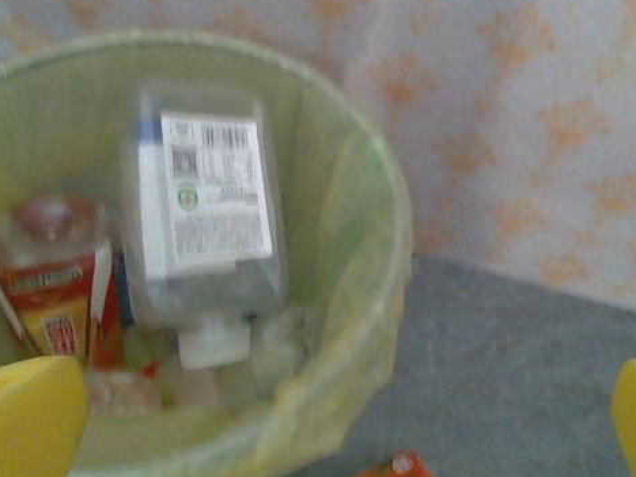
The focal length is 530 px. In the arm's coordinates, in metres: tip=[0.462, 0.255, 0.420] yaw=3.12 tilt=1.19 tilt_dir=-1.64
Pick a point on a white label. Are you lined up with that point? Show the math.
White label: at (201, 201)
Spot straight below the gripper: below the image
Error right in the image ≈ -0.067 m
Error up in the image ≈ 0.159 m
Image right, in the arm's axes = (cos(yaw), sin(yaw)) = (cos(3.12), sin(3.12)) = (-1.000, 0.022)
Image up, in the arm's axes = (-sin(yaw), cos(yaw)) = (-0.022, -1.000)
Move = error right × image right + error up × image up = -0.067 × (-1.000, 0.022) + 0.159 × (-0.022, -1.000) = (0.064, -0.160) m
New position = tip + move = (0.462, 0.255) + (0.064, -0.160) = (0.526, 0.095) m
Distance to move = √(0.064² + (-0.160)²) = 0.172 m
Lined up (within 0.02 m)? 0.172 ≥ 0.02, so no
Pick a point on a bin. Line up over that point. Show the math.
Bin: at (364, 269)
Spot straight below the gripper: below the image
Error right in the image ≈ 0.022 m
Error up in the image ≈ 0.105 m
Image right, in the arm's axes = (cos(yaw), sin(yaw)) = (cos(3.12), sin(3.12)) = (-1.000, 0.022)
Image up, in the arm's axes = (-sin(yaw), cos(yaw)) = (-0.022, -1.000)
Move = error right × image right + error up × image up = 0.022 × (-1.000, 0.022) + 0.105 × (-0.022, -1.000) = (-0.024, -0.105) m
New position = tip + move = (0.462, 0.255) + (-0.024, -0.105) = (0.438, 0.150) m
Distance to move = √((-0.024)² + (-0.105)²) = 0.108 m
Lined up already (within 0.02 m)? 0.108 ≥ 0.02, so no
